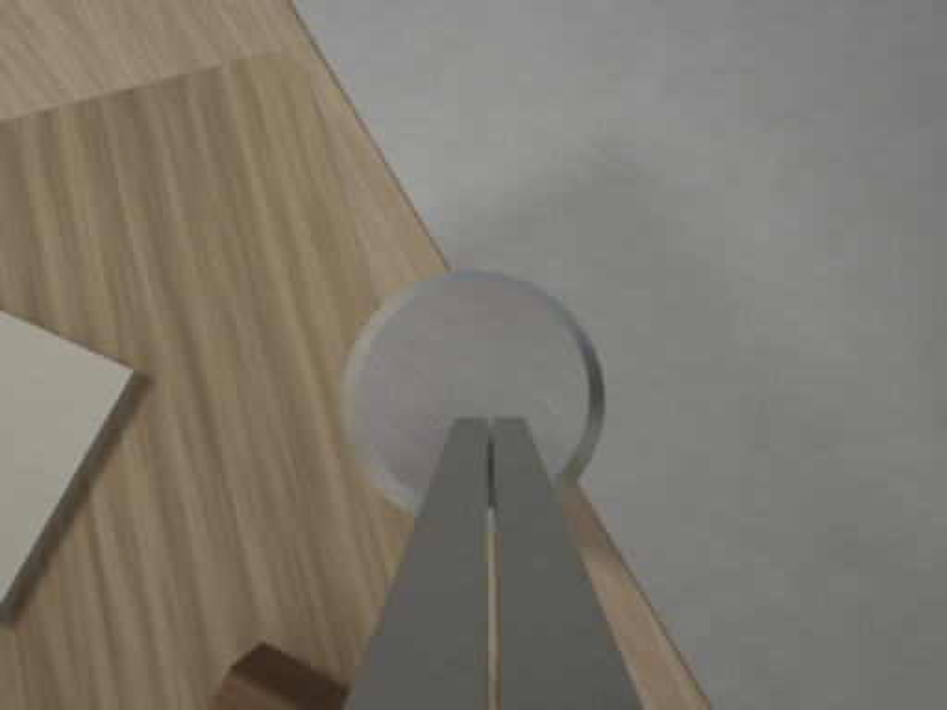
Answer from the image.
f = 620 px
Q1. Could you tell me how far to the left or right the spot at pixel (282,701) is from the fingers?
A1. Should be 64mm left.

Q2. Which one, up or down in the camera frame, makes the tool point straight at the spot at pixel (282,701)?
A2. Down, in its own frame.

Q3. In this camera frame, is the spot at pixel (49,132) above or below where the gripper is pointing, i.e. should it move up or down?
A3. Go up.

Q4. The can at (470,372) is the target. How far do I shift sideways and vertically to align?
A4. 4mm left and 7mm up, then it's aligned.

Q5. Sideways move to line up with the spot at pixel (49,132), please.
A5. 195mm left, more or less.

